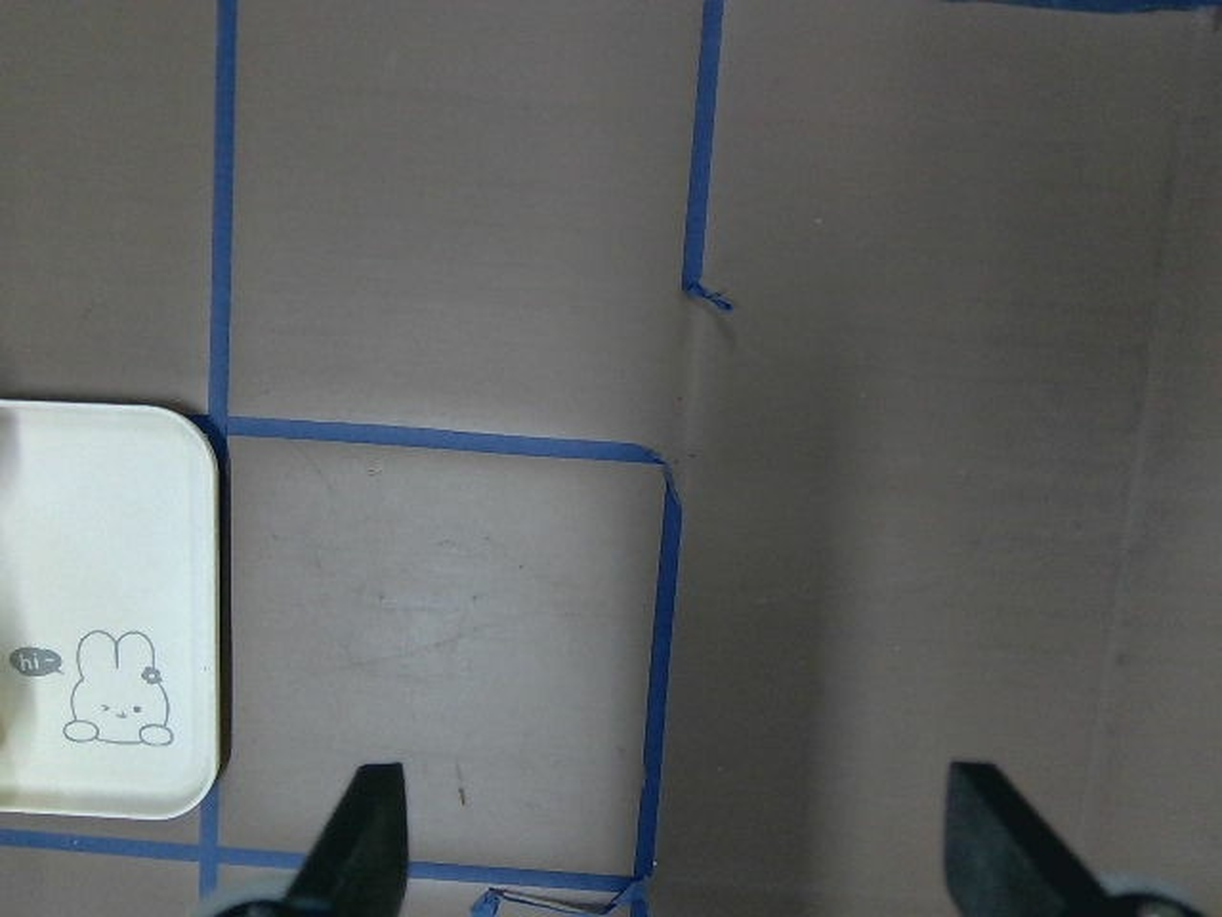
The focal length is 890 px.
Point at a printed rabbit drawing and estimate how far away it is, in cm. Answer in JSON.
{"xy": [121, 705], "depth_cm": 48.0}
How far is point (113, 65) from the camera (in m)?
0.44
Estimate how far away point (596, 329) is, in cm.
45.6
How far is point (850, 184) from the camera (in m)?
0.45
